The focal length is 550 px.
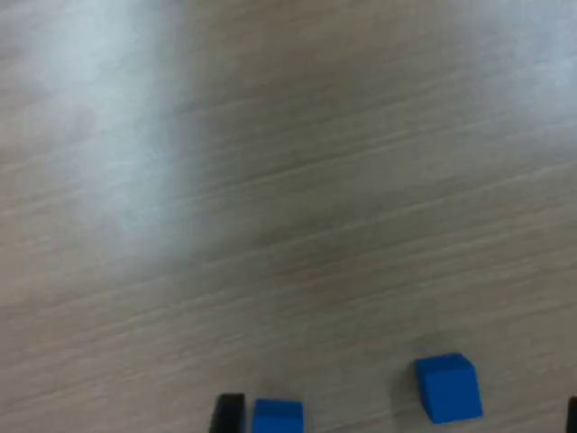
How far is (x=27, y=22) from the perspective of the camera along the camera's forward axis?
298 millimetres

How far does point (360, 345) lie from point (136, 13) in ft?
0.707

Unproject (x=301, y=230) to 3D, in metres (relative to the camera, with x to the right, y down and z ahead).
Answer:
(0.008, 0.007, 0.300)

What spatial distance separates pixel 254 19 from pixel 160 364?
0.635 feet

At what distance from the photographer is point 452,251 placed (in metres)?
0.300

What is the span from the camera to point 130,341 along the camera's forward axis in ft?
0.983

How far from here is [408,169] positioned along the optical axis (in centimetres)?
29.9

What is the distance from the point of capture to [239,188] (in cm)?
29.9

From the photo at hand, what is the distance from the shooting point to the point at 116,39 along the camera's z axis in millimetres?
298

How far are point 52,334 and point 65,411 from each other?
4.2 centimetres

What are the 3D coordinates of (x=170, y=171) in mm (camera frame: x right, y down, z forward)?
(-63, -25, 299)

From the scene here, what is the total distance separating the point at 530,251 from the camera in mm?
300

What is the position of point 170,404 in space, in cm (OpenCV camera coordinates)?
(-6.3, 10.1, 30.0)

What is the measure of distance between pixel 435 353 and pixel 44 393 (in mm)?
212

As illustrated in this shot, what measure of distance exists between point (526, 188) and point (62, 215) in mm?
251

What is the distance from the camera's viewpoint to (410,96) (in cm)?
29.9

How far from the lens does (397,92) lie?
0.299 m

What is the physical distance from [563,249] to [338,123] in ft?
0.455
